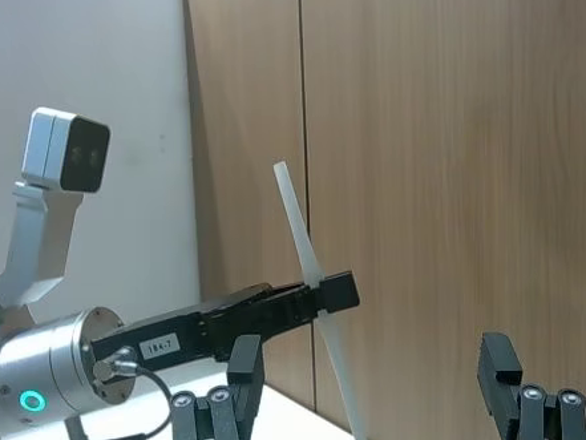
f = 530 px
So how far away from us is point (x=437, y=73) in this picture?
The z-distance from the camera to point (x=437, y=73) is 43 cm.
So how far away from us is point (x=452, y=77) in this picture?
The z-distance from the camera to point (x=452, y=77) is 42 cm.
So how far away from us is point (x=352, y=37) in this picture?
The z-distance from the camera to point (x=352, y=37) is 53 cm.
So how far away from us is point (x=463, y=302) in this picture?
The z-distance from the camera to point (x=463, y=302) is 44 cm.
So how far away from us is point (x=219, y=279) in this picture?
The z-distance from the camera to point (x=219, y=279) is 93 cm.
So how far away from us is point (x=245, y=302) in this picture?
The z-distance from the camera to point (x=245, y=302) is 28 cm.
